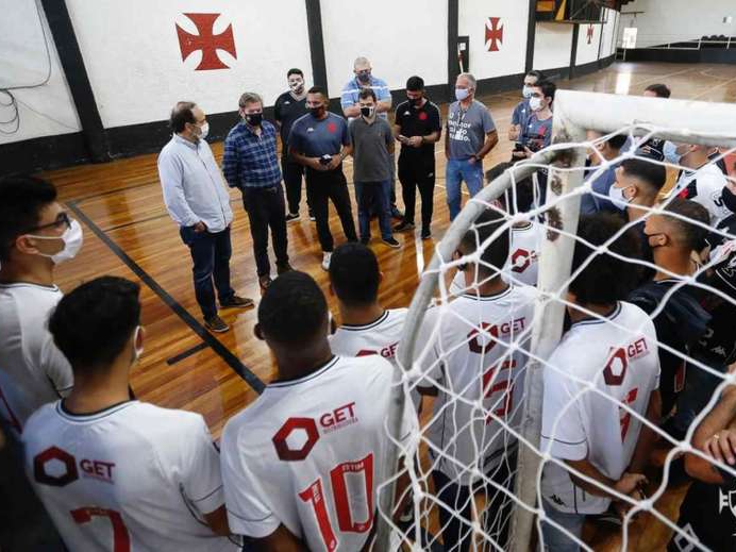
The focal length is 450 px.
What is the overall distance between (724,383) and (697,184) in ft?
7.40

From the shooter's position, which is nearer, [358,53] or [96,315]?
[96,315]

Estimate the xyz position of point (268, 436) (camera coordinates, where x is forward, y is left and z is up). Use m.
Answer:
(1.03, 0.23, -0.37)

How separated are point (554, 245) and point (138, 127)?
28.4ft

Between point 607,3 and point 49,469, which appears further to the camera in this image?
point 607,3

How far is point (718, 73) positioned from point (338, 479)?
21102 mm

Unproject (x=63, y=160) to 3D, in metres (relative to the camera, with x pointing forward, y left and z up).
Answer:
(7.52, 4.95, 1.89)

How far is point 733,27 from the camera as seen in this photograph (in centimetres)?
1965

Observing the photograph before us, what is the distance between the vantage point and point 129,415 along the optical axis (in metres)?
1.06

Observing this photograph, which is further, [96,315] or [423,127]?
[423,127]

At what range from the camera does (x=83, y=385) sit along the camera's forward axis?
1075 millimetres

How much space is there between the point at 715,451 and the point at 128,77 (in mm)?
9055

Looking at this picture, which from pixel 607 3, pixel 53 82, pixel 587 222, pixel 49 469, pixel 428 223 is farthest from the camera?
pixel 607 3

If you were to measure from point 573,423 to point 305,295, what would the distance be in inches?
30.9

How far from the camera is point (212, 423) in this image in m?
2.59

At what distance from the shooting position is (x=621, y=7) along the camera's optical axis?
21392 millimetres

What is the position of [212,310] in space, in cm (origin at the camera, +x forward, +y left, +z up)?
(338, 115, -25)

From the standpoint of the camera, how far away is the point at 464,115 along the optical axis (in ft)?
13.5

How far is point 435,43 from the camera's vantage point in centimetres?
1197

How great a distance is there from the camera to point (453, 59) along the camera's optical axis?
1242 centimetres

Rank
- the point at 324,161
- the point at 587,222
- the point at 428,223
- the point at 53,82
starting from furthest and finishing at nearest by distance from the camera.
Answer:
the point at 53,82 → the point at 428,223 → the point at 324,161 → the point at 587,222

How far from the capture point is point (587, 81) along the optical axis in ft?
53.3

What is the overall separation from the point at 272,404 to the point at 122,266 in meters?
4.09
